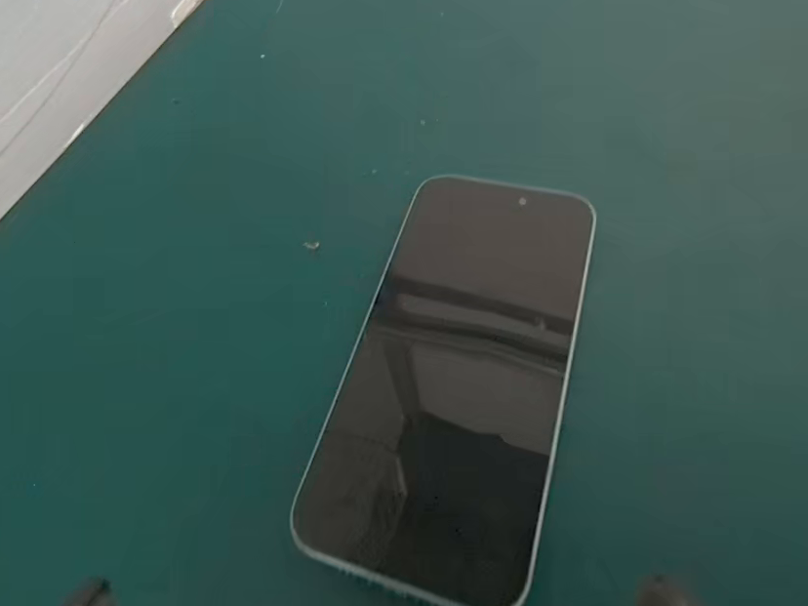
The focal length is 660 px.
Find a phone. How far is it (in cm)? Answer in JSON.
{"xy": [421, 496], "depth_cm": 19.7}
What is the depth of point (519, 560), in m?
0.182
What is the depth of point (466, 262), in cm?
24.9
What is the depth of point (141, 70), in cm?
37.2
